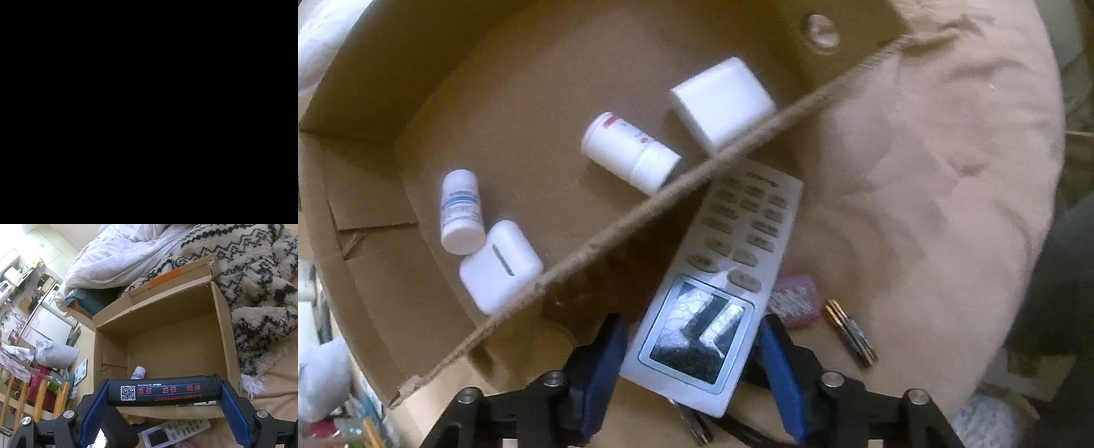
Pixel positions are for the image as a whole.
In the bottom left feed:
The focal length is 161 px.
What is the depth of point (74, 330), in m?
2.608
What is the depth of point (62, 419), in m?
0.062
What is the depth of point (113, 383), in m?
0.101
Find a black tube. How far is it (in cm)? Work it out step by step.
Position in the image: (164, 390)
Opposite edges: (164, 378), (165, 406)
Size in pixels = sqrt((165 - 164)**2 + (406 - 378)**2) = 28 px
Physical size ~ 1.8 cm
Distance = focal length * physical size / size in pixels = 161 * 1.8 / 28 = 10.3 cm
